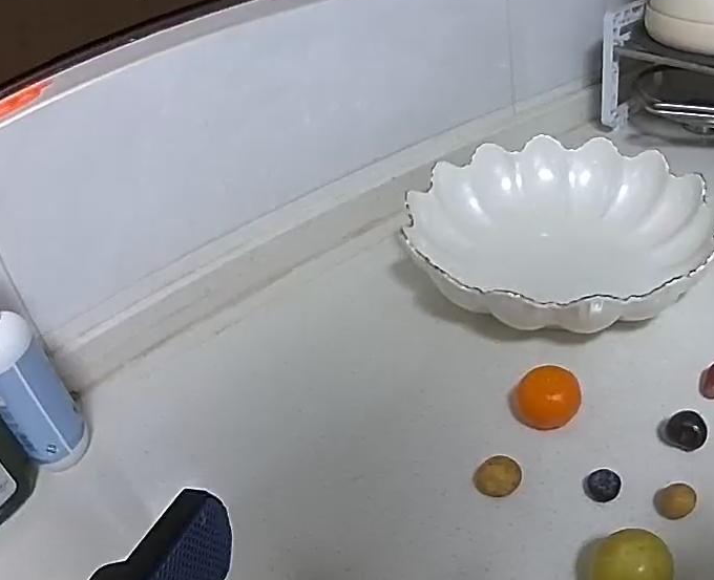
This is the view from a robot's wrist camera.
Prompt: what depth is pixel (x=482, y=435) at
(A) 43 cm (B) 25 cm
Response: (A) 43 cm

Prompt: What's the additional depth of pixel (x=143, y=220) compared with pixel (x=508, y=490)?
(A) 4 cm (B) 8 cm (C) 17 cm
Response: (C) 17 cm

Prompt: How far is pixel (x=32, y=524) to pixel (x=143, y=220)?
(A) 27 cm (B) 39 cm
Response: (A) 27 cm

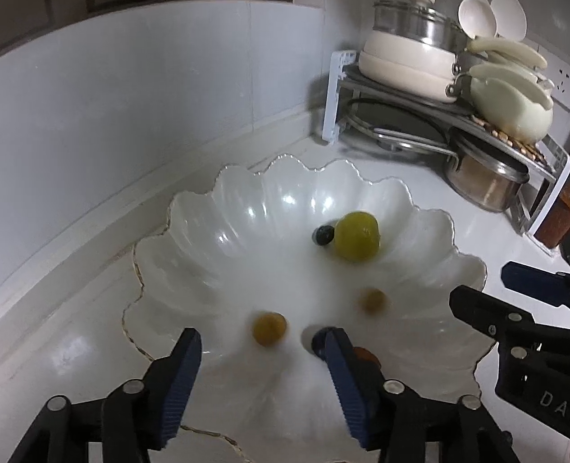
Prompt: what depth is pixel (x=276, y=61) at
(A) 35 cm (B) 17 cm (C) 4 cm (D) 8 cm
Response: (A) 35 cm

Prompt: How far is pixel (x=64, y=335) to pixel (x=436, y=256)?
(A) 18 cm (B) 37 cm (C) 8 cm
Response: (B) 37 cm

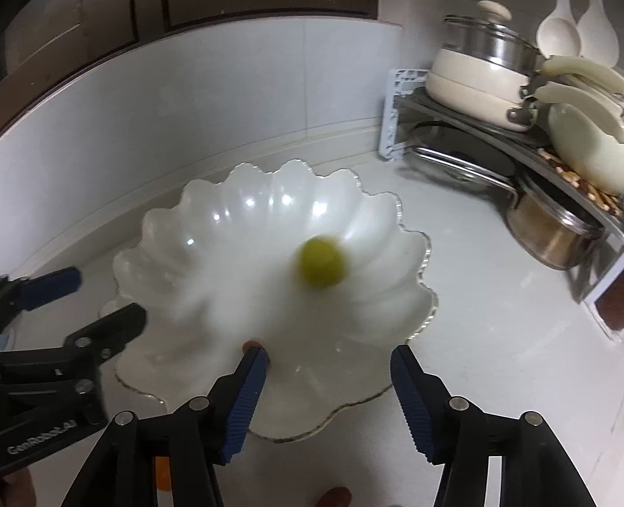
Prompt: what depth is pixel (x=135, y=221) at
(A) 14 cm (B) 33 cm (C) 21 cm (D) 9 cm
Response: (B) 33 cm

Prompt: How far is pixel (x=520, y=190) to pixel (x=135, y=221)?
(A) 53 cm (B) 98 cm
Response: (A) 53 cm

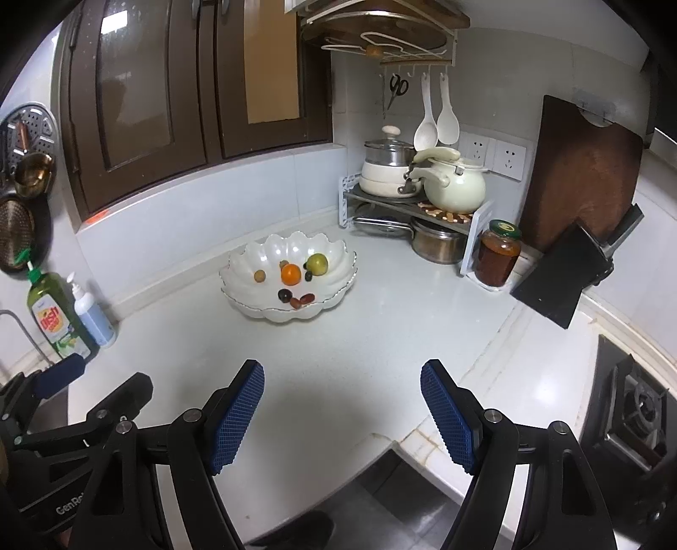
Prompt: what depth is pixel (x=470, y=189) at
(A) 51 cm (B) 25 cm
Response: (A) 51 cm

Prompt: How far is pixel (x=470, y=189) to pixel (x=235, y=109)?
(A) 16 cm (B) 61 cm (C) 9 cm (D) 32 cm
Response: (B) 61 cm

